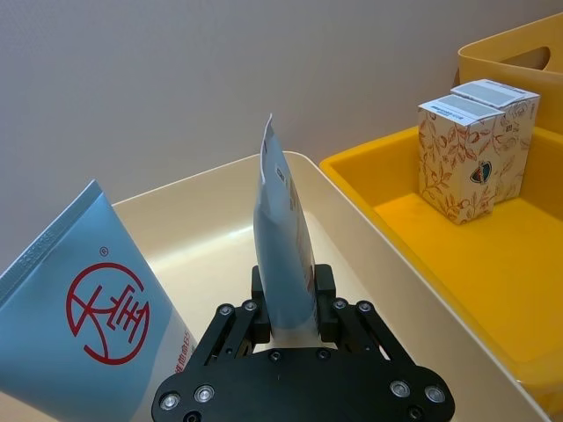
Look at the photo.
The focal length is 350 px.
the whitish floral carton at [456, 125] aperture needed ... 0.065 m
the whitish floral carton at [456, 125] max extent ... 0.106 m
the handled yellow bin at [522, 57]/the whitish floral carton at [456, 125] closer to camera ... the whitish floral carton
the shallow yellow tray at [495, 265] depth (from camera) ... 0.271 m
